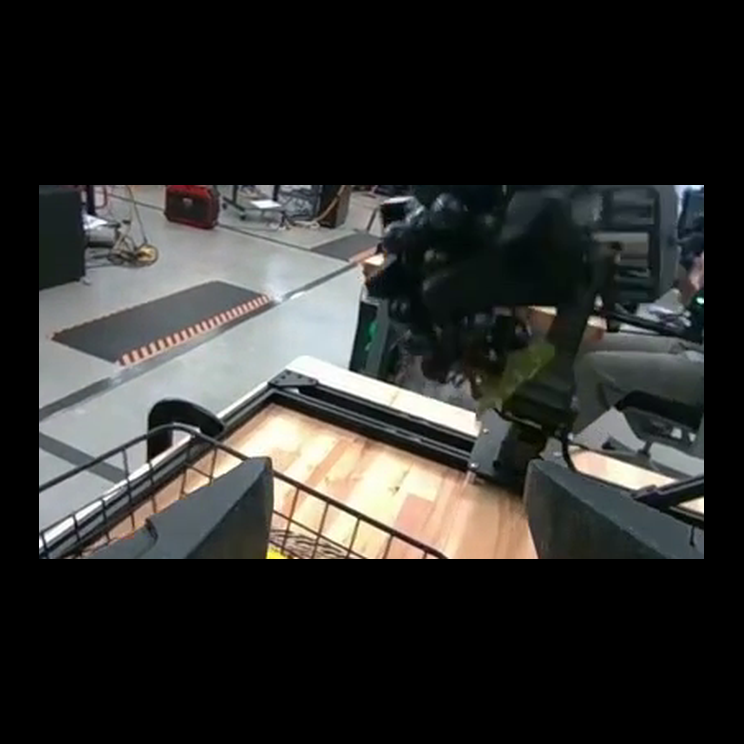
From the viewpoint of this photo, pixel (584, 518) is 0.08 meters away.
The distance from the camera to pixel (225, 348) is 2.76 meters.
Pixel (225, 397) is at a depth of 2.33 meters.
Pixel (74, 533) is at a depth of 0.48 meters.
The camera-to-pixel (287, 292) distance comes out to 3.75 meters.
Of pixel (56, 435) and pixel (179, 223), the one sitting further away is pixel (179, 223).
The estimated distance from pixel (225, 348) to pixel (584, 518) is 2.79 meters.
